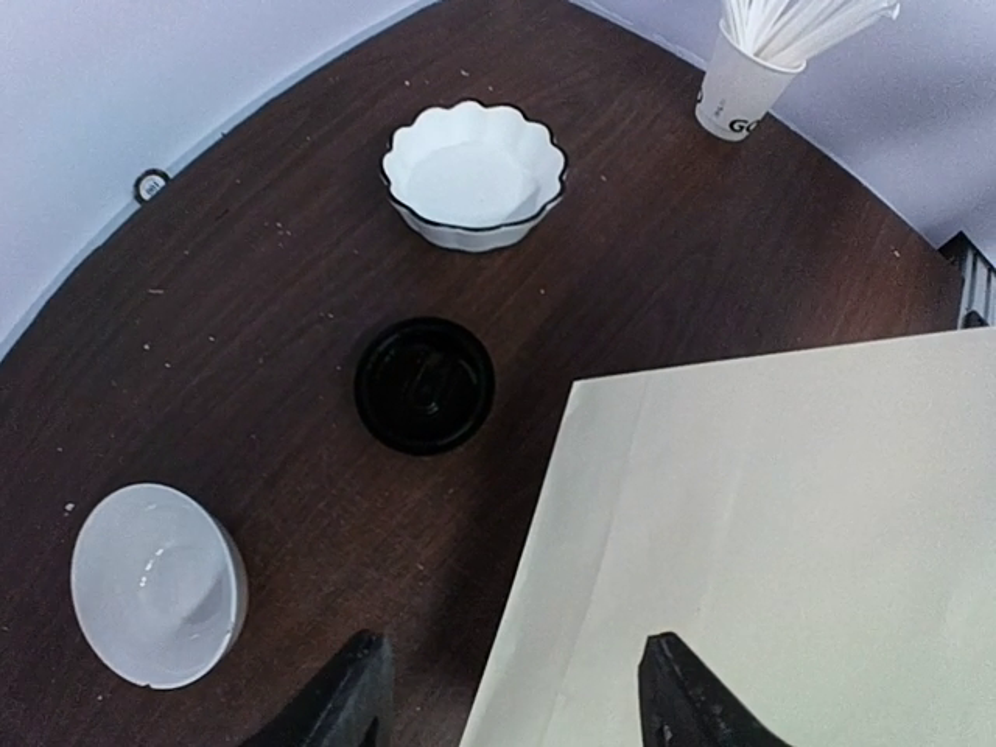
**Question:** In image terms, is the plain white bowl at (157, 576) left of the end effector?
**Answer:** Yes

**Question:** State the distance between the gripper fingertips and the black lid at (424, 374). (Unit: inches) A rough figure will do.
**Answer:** Roughly 10 in

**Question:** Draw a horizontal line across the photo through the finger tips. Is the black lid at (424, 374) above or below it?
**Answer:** Above

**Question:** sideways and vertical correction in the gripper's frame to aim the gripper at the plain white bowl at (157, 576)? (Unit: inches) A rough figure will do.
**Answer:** Left: 9 in / down: 5 in

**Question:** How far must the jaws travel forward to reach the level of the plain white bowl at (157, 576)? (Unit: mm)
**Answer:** Roughly 129 mm

